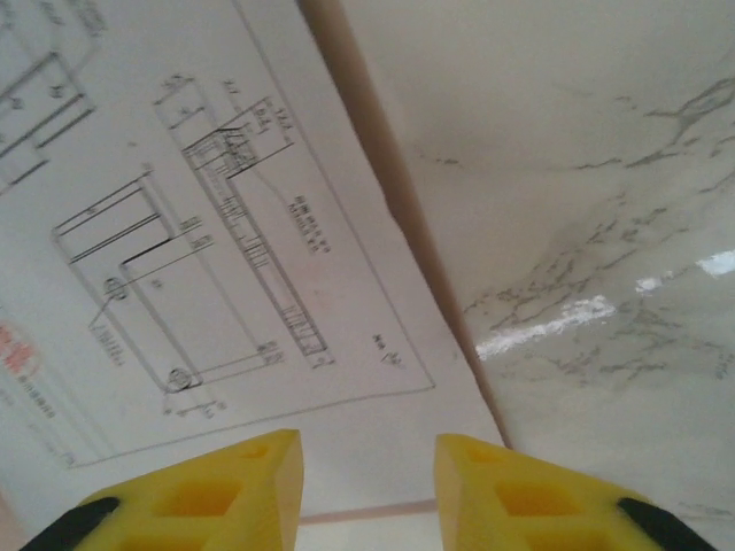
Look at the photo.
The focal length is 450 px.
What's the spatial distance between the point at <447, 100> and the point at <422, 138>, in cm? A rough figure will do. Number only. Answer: 1
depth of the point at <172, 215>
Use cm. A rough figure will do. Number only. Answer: 12
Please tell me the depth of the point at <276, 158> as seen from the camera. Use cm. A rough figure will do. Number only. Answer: 11
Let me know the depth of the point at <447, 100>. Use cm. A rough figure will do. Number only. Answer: 9
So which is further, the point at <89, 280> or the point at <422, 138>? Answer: point at <89, 280>
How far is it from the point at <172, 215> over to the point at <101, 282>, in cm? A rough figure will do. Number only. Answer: 4
